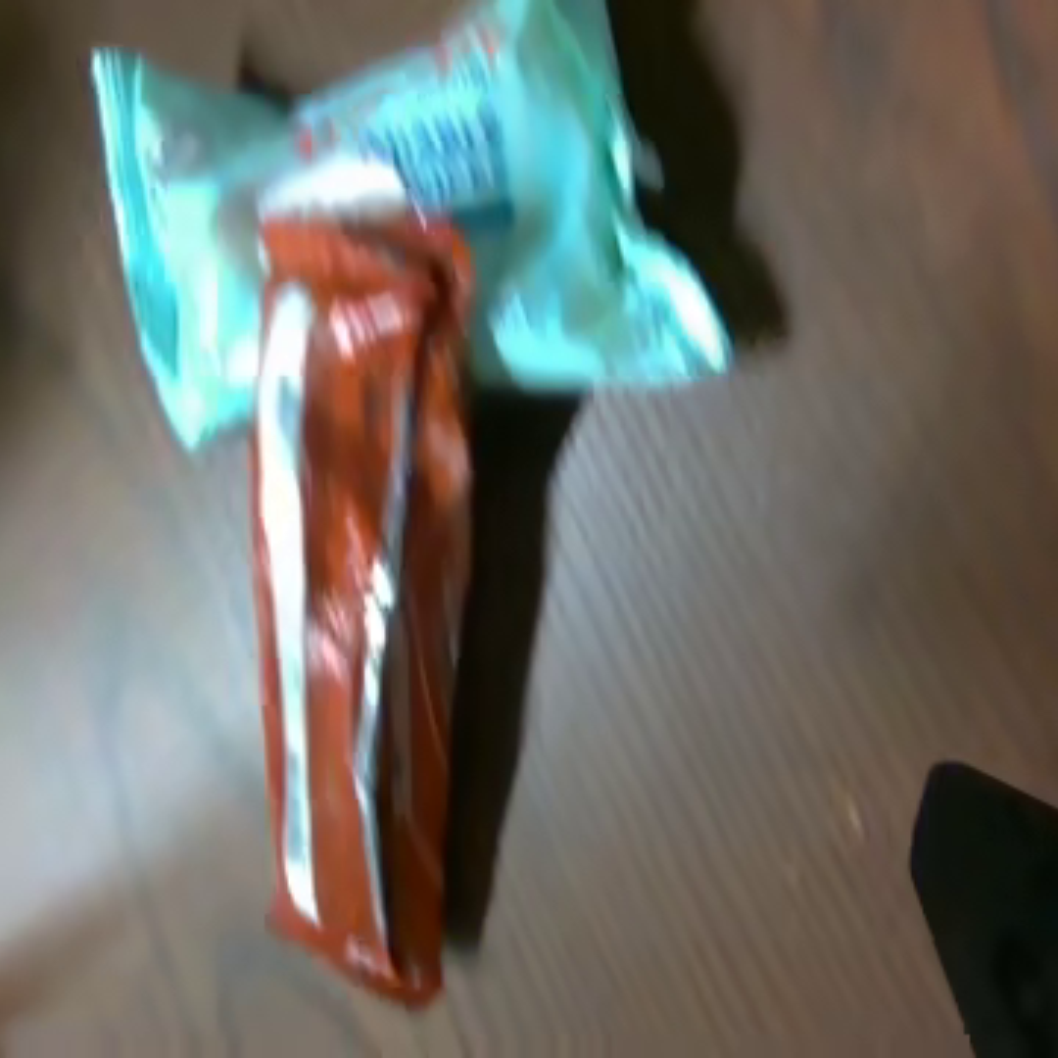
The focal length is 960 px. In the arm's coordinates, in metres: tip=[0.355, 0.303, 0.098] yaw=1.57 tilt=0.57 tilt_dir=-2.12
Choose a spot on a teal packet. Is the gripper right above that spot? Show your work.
Teal packet: pixel (486, 113)
Spot straight below the gripper: (663, 633)
Gap right in the picture ≈ -0.023 m
Gap up in the picture ≈ 0.092 m
Picture right, in the arm's axes = (cos(yaw), sin(yaw)) = (cos(1.57), sin(1.57)) = (0.001, 1.000)
Picture up, in the arm's axes = (-sin(yaw), cos(yaw)) = (-1.000, 0.001)
Move = gap right * picture right + gap up * picture up = -0.023 * (0.001, 1.000) + 0.092 * (-1.000, 0.001) = (-0.092, -0.023) m
Target = tip + move = (0.355, 0.303) + (-0.092, -0.023) = (0.263, 0.280) m
Length of the move = sqrt((-0.092)^2 + (-0.023)^2) = 0.095 m
Lined up (within 0.02 m)? 0.095 >= 0.02, so no
